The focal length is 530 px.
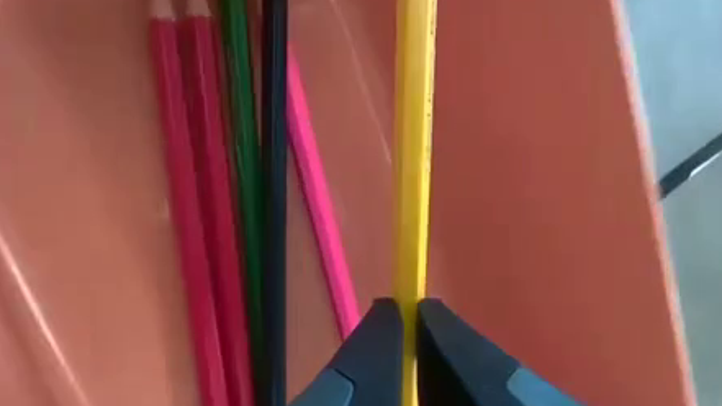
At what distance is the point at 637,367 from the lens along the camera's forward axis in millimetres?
149

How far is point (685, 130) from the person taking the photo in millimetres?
1530

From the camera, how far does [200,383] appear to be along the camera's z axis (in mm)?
152

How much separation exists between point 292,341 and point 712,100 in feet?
6.02

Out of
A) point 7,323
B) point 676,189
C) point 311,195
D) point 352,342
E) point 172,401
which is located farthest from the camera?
point 676,189

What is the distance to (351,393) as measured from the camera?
0.215ft

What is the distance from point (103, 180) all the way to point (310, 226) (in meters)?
0.06

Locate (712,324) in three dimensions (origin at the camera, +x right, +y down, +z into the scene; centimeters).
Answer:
(107.9, 37.5, 159.3)

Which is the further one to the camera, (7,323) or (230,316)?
(230,316)

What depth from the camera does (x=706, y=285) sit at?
1.57m

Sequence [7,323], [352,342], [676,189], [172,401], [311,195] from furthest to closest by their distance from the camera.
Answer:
[676,189] → [311,195] → [172,401] → [7,323] → [352,342]

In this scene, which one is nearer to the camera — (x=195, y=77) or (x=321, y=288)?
(x=195, y=77)

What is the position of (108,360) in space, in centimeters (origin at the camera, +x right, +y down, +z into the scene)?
(-6.8, 4.2, 13.9)

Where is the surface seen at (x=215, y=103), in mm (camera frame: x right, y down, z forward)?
(-42, -28, 154)

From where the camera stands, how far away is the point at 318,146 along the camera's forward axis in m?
0.17

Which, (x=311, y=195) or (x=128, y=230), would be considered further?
(x=311, y=195)

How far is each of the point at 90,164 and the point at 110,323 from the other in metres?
0.04

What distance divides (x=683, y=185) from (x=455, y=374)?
5.538 ft

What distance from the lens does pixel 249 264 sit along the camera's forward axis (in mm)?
158

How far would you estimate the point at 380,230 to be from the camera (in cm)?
18.4

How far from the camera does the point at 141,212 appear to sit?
0.14 metres

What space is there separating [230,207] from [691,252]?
5.590ft

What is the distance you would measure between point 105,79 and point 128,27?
0.02 metres
